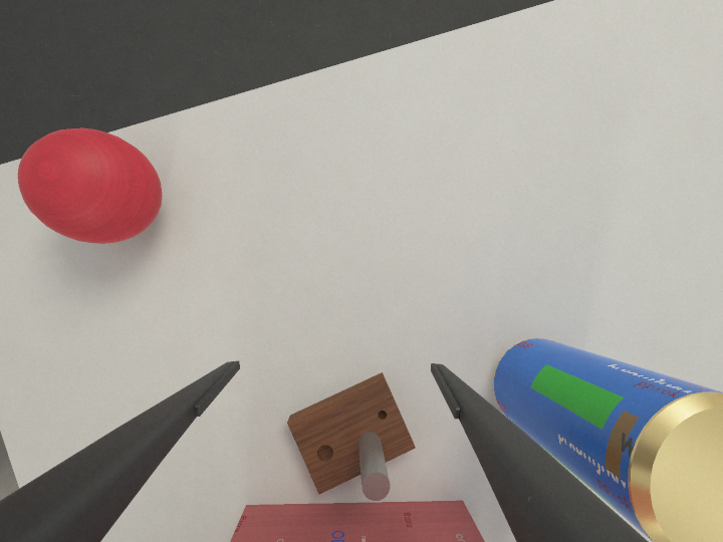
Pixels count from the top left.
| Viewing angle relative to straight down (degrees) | 3 |
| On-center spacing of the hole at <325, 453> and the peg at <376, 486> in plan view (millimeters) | 31 |
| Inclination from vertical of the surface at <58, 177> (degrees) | 81 |
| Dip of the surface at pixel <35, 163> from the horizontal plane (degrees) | 14 |
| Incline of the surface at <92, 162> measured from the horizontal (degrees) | 36 |
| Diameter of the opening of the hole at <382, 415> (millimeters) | 6 |
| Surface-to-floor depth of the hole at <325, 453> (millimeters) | 6 |
